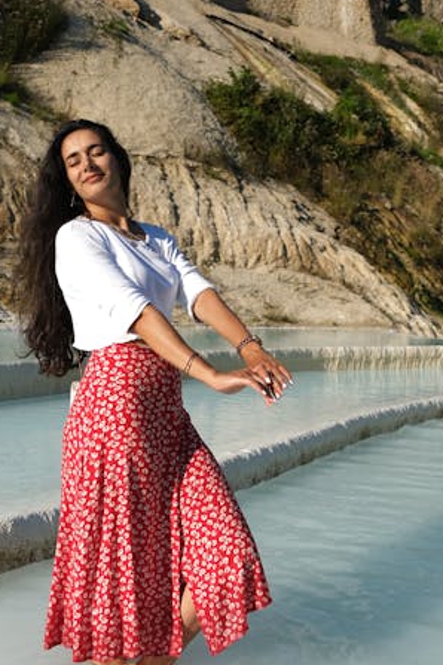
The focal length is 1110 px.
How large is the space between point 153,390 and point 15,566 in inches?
47.2

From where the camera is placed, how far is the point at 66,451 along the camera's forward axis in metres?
2.45

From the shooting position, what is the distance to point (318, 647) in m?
2.76

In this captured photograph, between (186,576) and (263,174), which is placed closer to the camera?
(186,576)

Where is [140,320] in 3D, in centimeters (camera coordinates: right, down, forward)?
(-17, -2, 231)

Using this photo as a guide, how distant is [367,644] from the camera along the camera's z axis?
2.80 metres

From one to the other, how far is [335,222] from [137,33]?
5.40m

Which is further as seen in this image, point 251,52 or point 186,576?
point 251,52

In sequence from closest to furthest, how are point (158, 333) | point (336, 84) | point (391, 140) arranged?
point (158, 333) < point (391, 140) < point (336, 84)

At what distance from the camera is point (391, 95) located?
29.9m

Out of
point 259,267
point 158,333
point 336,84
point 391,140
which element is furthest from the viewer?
point 336,84

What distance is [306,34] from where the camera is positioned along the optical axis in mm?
35719

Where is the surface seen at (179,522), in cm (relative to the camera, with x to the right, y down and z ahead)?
(-9, 40, 238)

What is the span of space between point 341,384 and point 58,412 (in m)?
2.73

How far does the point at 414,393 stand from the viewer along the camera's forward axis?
805 centimetres

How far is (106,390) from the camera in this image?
2.37 meters

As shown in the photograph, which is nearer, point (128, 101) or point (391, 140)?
point (128, 101)

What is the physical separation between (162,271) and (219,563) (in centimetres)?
67

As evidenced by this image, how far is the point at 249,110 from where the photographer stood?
18.3 metres

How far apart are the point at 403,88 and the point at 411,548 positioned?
94.7 feet

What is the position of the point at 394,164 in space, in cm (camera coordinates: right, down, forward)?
(310, -301, 1983)

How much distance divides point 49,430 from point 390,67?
29.9 meters

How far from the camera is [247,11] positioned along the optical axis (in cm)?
3771
